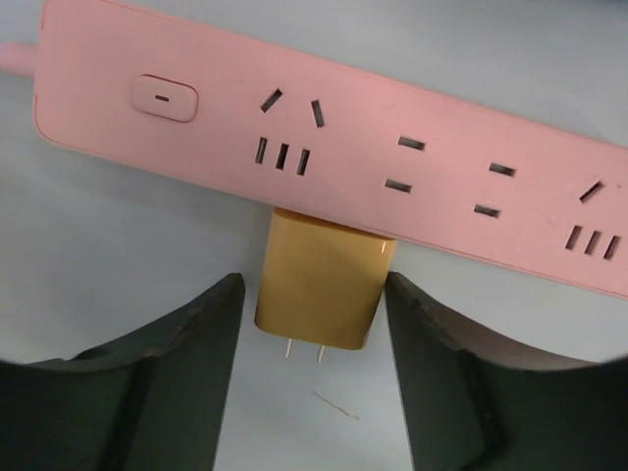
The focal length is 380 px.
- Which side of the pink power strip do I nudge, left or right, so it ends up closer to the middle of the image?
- right
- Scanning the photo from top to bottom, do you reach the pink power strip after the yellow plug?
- no
